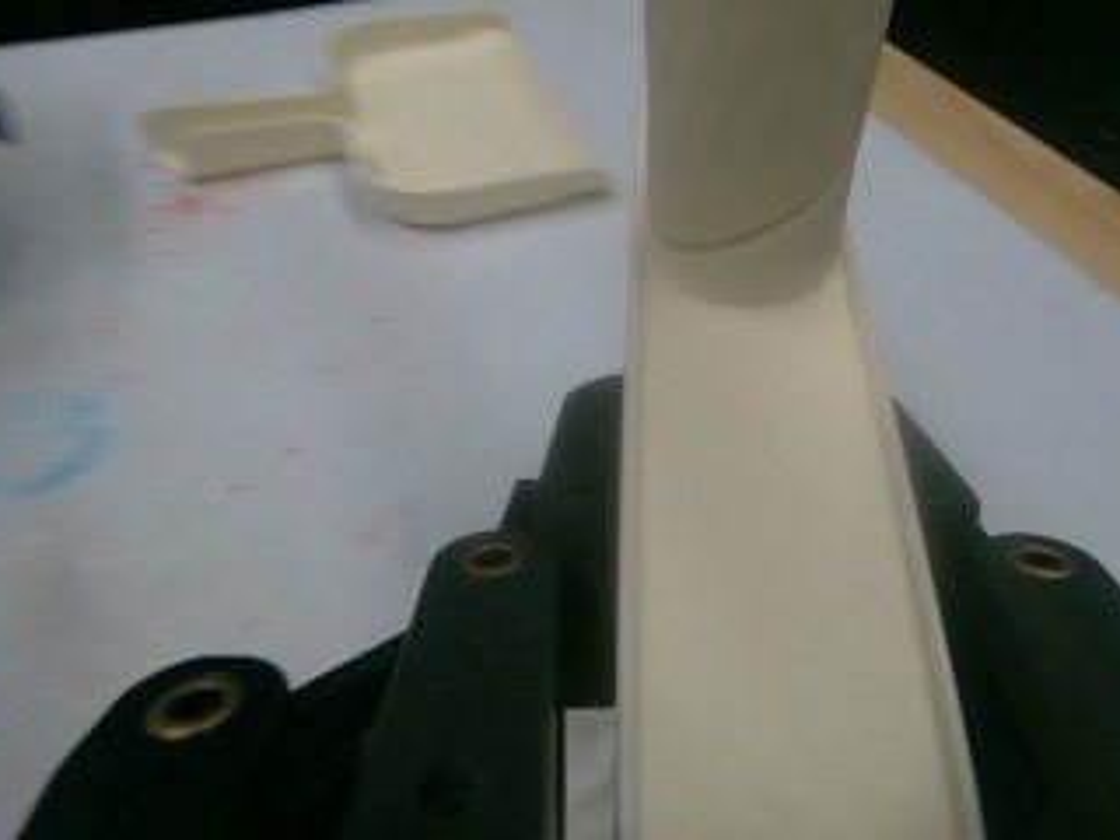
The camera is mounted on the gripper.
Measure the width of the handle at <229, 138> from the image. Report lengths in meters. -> It measures about 0.032 meters.
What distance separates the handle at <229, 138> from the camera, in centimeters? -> The handle at <229, 138> sits about 32.4 centimeters away.
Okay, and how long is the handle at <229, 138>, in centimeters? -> It comes to about 8.0 centimeters.
